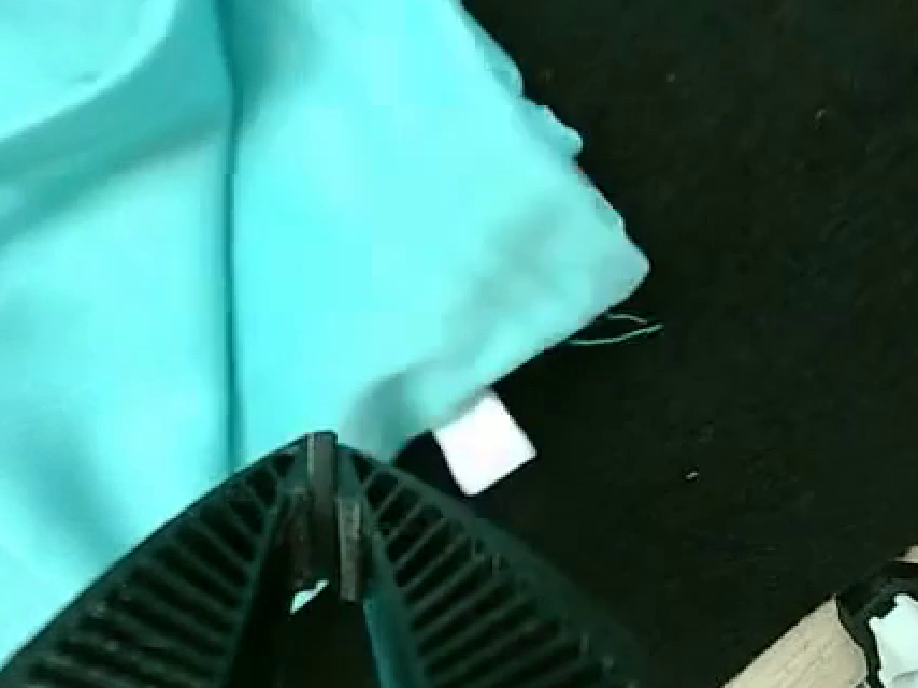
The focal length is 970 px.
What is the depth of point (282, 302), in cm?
15.8
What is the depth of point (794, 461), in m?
0.18
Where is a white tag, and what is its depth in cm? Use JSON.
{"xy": [491, 443], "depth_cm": 17.8}
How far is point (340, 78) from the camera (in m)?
0.15
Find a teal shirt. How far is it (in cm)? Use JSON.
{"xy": [74, 196], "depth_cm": 15.7}
